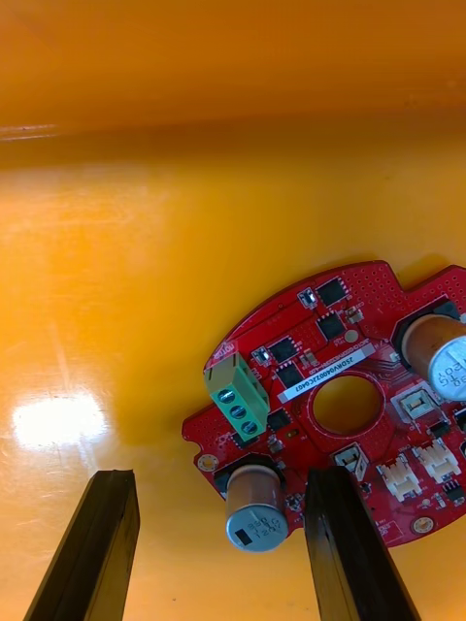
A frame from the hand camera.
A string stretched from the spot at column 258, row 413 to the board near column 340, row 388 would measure 0.03 metres.
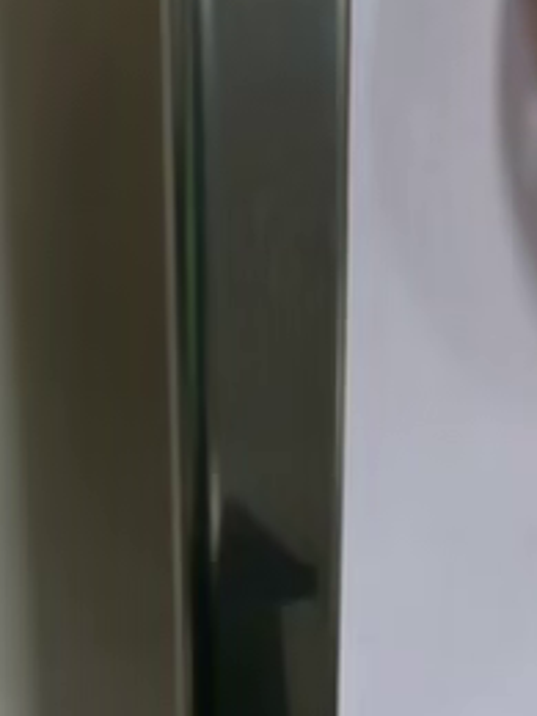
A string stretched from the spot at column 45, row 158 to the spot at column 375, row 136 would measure 0.04 metres.
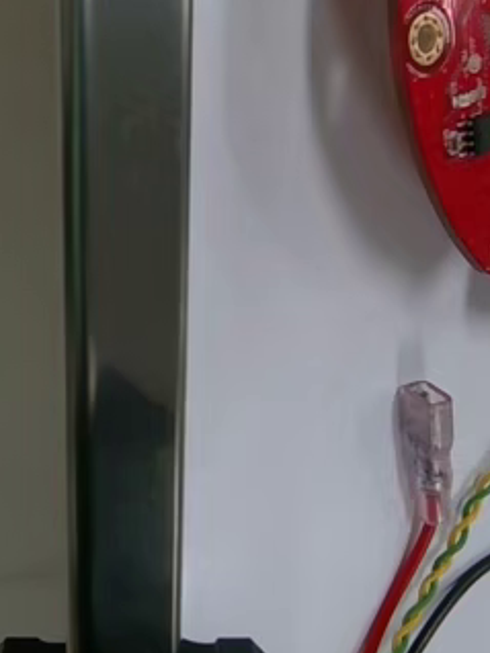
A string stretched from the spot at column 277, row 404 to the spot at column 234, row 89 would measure 0.06 metres.
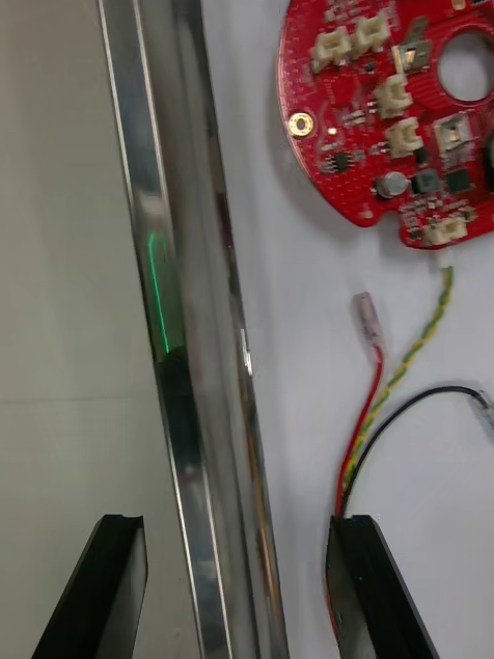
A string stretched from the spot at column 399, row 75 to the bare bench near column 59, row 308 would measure 0.13 metres.
